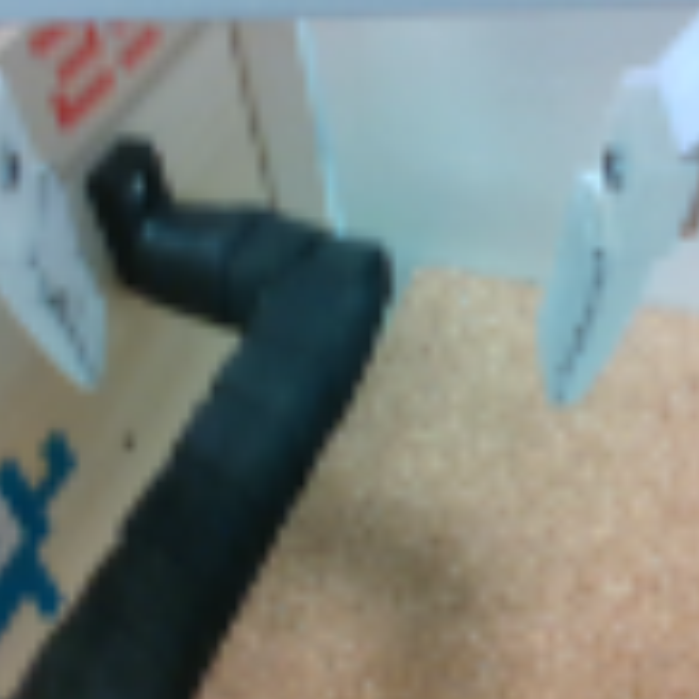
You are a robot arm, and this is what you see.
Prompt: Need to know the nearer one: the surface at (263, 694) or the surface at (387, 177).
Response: The surface at (263, 694) is closest.

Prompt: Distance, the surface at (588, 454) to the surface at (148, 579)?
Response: I get 23.3 cm.

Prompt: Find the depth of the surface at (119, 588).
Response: Depth: 19.8 cm.

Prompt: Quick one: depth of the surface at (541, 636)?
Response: I'd estimate 34.4 cm.

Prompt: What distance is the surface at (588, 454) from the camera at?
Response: The camera is 39.2 cm from the surface at (588, 454).

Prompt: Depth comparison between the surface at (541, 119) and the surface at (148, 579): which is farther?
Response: The surface at (541, 119).

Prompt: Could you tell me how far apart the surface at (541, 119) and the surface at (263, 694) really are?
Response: Straight line: 25.3 cm.

